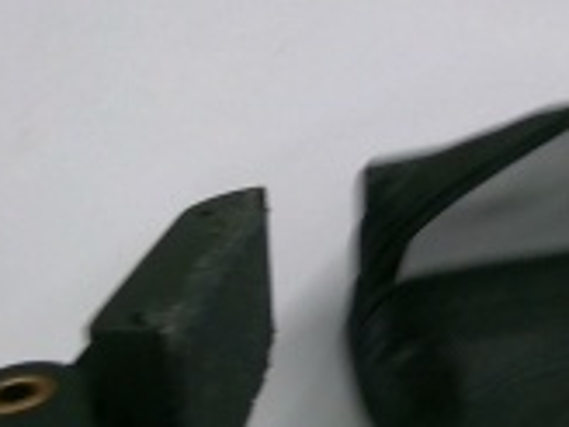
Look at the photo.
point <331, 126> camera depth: 27.1 cm
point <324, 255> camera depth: 23.4 cm
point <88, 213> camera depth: 25.2 cm
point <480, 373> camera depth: 14.0 cm
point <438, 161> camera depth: 16.0 cm
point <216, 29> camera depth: 31.2 cm
